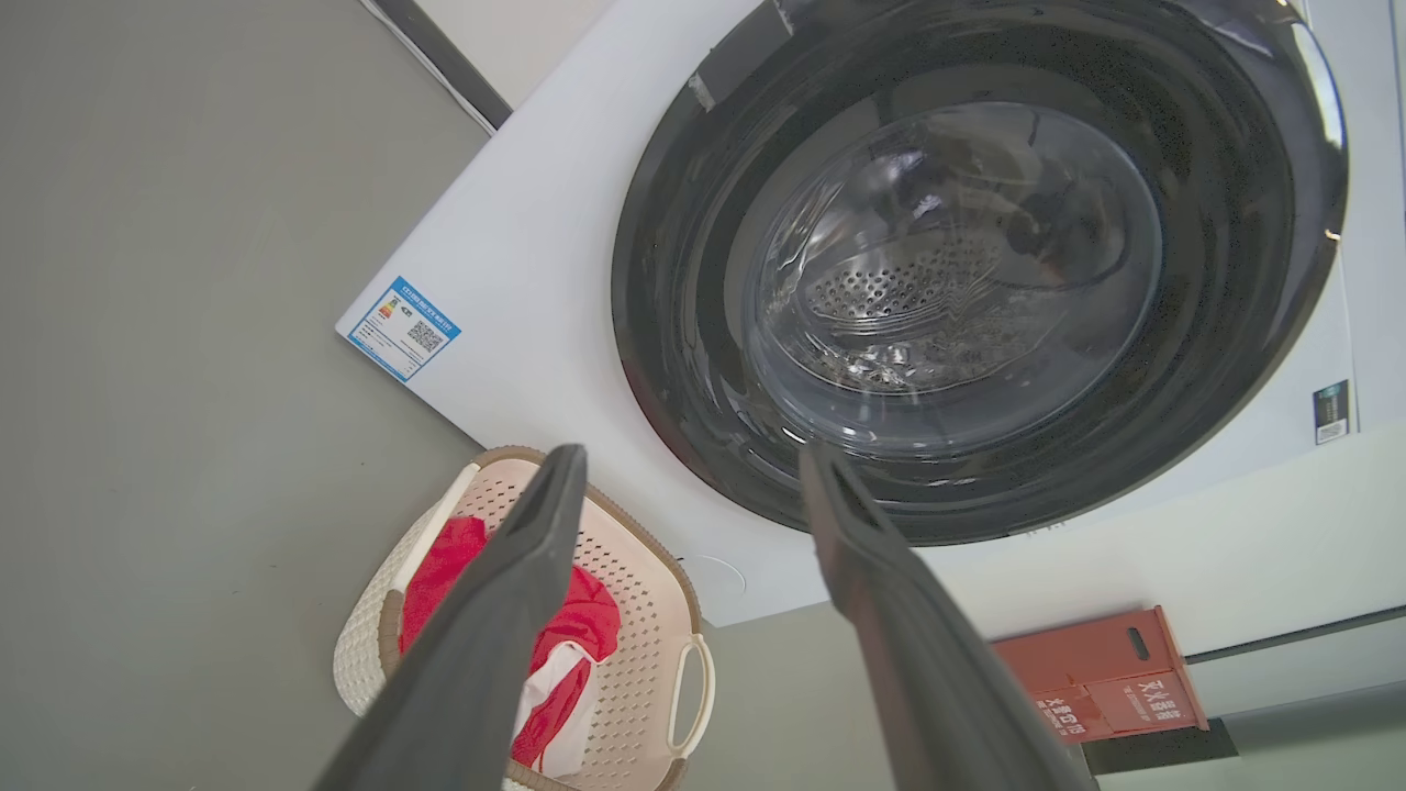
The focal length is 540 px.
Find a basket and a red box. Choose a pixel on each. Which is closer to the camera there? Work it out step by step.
Basket: at (647, 615), depth ≈ 58.1 cm
Red box: at (1100, 676), depth ≈ 122.6 cm
Comparison: 58.1 < 122.6
Closer: basket
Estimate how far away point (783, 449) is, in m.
0.518
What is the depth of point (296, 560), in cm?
43.6
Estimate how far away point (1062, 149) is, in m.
0.337
